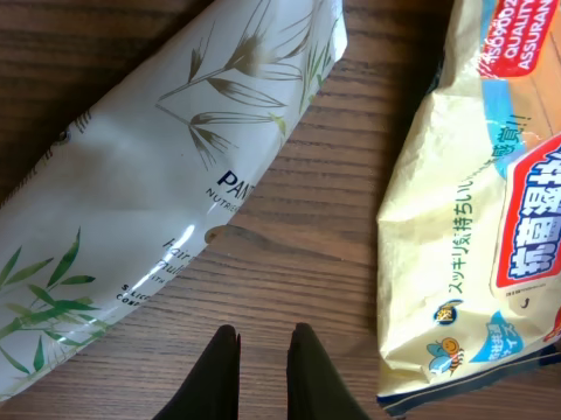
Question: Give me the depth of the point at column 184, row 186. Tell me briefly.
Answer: That's 11.1 cm.

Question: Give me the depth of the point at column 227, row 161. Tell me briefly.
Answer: That's 11.0 cm.

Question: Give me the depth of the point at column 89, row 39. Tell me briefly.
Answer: That's 13.2 cm.

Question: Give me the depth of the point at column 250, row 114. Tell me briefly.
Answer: That's 10.5 cm.

